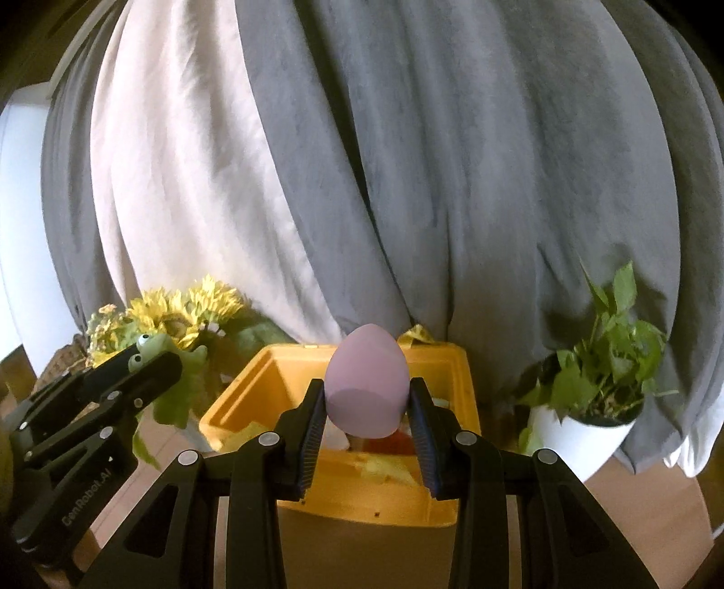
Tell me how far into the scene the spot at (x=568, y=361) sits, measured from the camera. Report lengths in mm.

~241 millimeters.

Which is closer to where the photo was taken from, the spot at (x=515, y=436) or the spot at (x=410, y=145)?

The spot at (x=410, y=145).

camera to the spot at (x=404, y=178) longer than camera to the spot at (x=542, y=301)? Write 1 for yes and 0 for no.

0

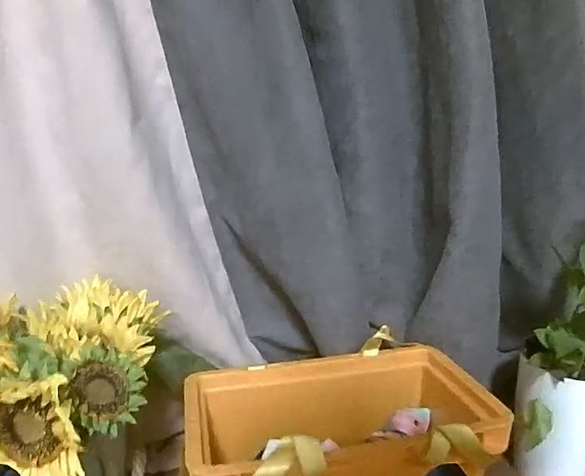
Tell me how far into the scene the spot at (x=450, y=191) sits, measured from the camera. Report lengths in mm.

~518 millimeters.

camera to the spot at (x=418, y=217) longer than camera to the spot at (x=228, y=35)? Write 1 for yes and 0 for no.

1

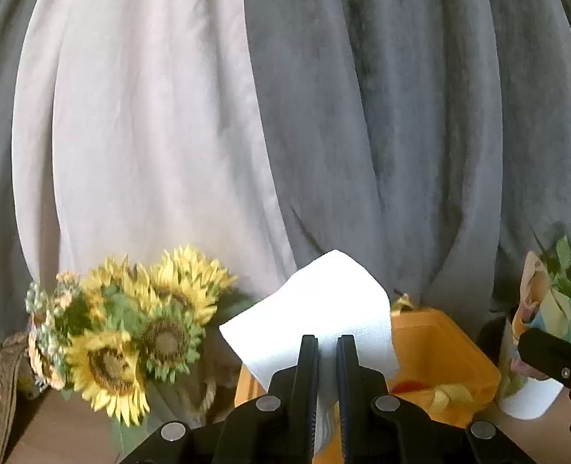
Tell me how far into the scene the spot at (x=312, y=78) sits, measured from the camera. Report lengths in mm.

~370 millimeters.

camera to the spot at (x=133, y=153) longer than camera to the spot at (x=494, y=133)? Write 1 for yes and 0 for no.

1

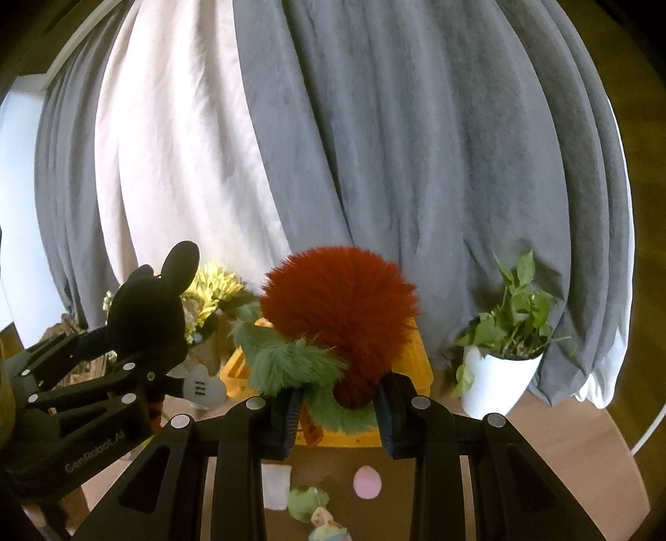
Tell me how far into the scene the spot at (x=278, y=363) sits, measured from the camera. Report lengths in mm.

~89 millimeters.

